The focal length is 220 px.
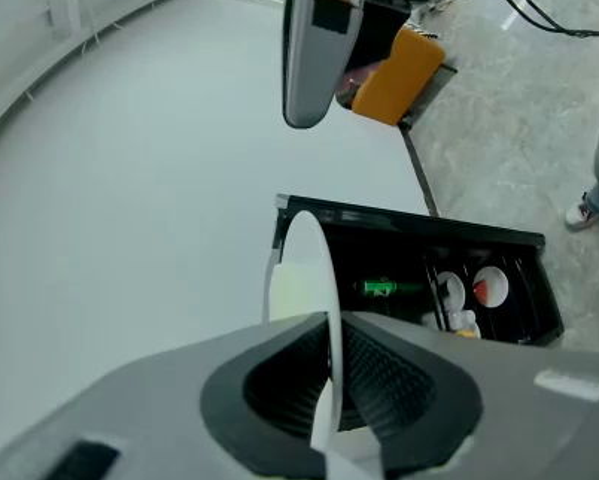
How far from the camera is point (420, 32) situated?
2.888ft

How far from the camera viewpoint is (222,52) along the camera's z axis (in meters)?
1.289

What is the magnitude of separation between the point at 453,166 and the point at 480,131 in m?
0.256

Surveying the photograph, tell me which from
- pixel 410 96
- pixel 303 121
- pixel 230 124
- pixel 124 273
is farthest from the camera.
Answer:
pixel 410 96

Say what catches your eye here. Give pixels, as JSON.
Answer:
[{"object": "plate", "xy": [318, 303]}]

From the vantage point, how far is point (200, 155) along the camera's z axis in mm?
917

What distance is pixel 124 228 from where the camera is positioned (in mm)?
724

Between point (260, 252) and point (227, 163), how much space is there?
43.4 centimetres

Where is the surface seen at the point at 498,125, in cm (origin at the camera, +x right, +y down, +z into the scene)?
(100.7, -55.2, 79.2)

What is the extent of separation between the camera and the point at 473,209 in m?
0.982

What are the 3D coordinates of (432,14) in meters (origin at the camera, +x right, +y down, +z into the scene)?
(1.058, -1.811, 1.080)

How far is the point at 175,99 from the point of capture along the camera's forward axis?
1.004m

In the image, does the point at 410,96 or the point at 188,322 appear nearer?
the point at 188,322

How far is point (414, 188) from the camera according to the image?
1230mm

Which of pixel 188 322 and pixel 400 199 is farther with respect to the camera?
pixel 400 199

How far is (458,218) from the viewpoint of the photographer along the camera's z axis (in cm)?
107.8

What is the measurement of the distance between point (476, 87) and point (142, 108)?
1864 mm

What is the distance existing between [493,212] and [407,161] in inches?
25.68
